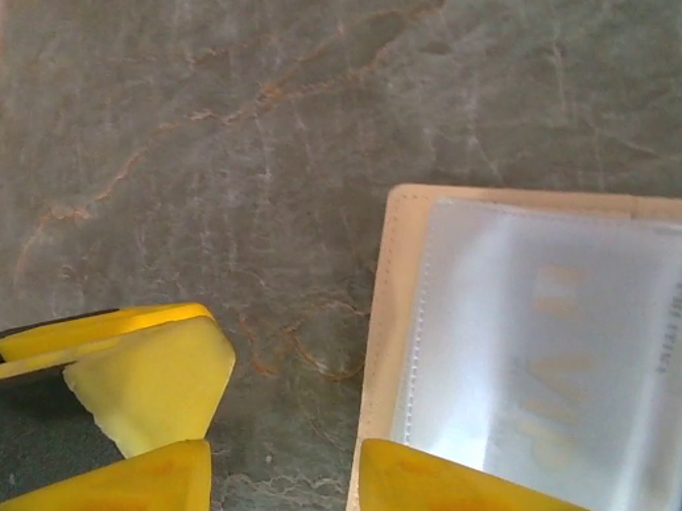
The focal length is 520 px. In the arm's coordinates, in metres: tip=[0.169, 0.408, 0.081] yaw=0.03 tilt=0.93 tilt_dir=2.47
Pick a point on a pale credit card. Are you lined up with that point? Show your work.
Pale credit card: at (544, 408)
Where the gripper would land if it went straight down: (437, 421)
Error right in the picture ~ 0.025 m
Error up in the picture ~ 0.006 m
Picture right, in the arm's axes = (cos(yaw), sin(yaw)) = (cos(0.03), sin(0.03)) = (1.000, 0.030)
Picture up, in the arm's axes = (-sin(yaw), cos(yaw)) = (-0.030, 1.000)
Move = error right * picture right + error up * picture up = 0.025 * (1.000, 0.030) + 0.006 * (-0.030, 1.000) = (0.025, 0.007) m
Target = tip + move = (0.169, 0.408) + (0.025, 0.007) = (0.194, 0.415) m
Length of the move = sqrt(0.025**2 + 0.007**2) = 0.026 m
Lined up (within 0.02 m)? 0.026 >= 0.02, so no
